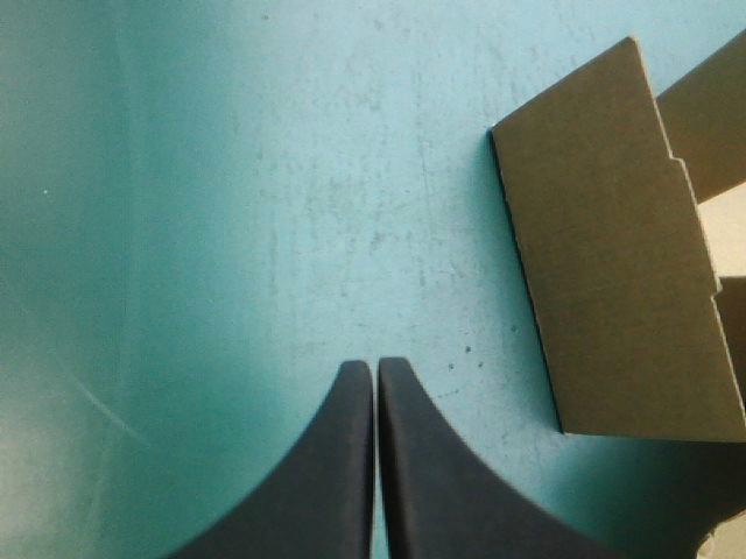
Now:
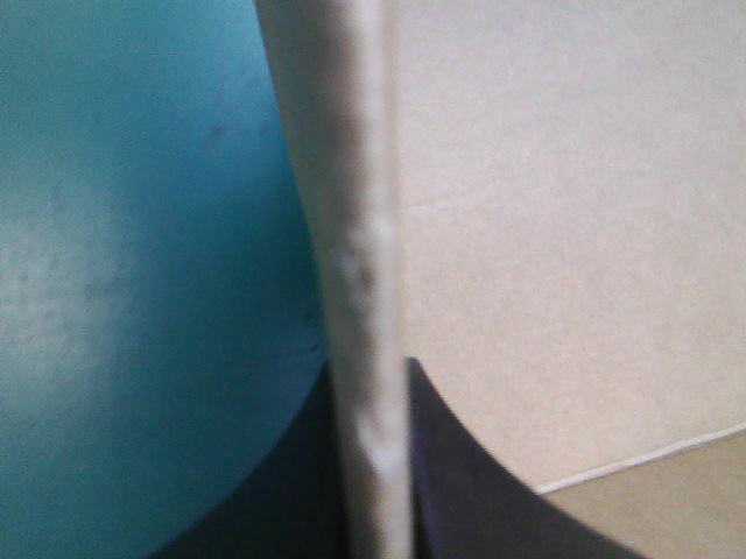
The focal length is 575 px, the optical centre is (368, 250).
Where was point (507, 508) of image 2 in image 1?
on the gripper
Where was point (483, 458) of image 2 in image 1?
on the gripper
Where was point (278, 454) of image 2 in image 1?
on the gripper
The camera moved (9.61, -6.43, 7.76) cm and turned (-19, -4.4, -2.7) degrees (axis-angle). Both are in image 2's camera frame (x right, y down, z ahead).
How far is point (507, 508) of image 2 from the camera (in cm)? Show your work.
Same point in image 1: it moves with the camera, so can't triangulate
Depth ~ 6.7 cm
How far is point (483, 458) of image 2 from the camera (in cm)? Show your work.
Same point in image 1: it moves with the camera, so can't triangulate
Depth ~ 8.0 cm
